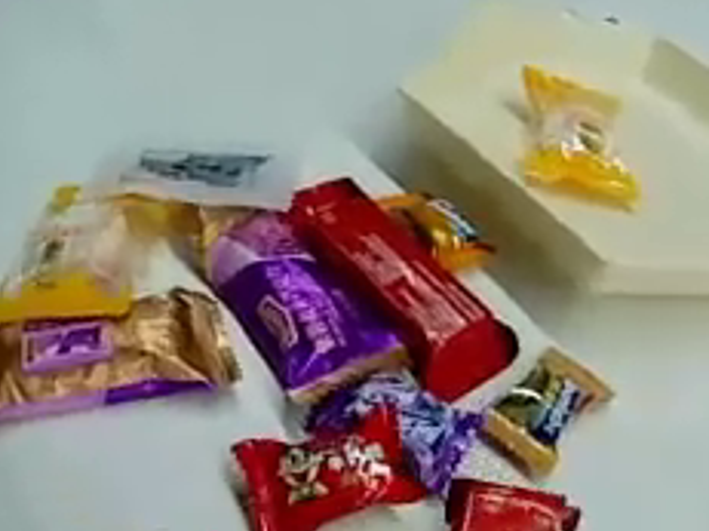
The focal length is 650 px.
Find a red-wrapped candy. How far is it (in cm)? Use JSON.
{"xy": [305, 483], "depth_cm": 15.0}
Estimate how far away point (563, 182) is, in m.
0.24
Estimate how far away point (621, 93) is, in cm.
31.8
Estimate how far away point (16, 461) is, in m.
0.16
